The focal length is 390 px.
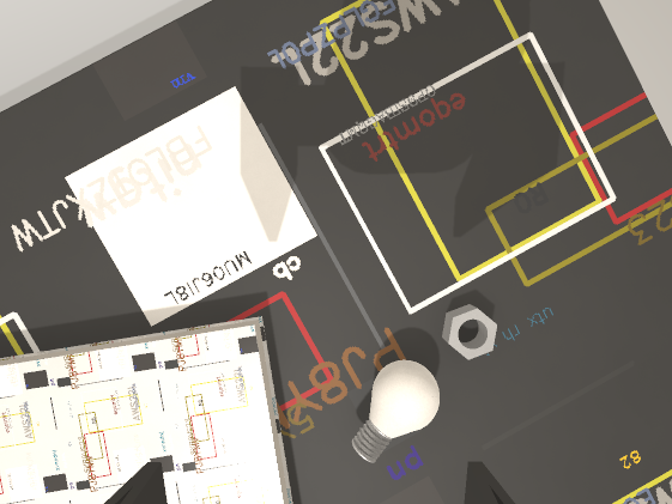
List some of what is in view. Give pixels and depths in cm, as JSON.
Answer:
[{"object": "nut", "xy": [479, 340], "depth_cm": 22.2}, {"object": "book", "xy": [126, 420], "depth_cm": 20.8}, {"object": "bulb", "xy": [397, 406], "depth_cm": 19.5}]

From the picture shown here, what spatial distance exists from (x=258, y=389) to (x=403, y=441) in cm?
9.4

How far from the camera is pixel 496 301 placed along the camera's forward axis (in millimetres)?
228

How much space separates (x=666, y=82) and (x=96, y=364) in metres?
1.29

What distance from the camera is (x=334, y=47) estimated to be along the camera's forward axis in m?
0.22

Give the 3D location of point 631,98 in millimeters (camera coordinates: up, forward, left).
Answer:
(91, 223, -176)

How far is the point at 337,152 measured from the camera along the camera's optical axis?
0.735 feet

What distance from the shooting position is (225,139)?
22.4 cm

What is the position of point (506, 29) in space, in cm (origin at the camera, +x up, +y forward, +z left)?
(13.0, 22.1, -9.9)

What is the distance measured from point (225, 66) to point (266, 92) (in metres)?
0.03

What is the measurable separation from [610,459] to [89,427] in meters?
0.30

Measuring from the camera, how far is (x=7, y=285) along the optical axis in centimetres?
22.7

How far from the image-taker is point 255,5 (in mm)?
220

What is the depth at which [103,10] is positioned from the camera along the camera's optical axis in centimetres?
52.6

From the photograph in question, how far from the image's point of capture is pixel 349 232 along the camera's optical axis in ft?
0.74
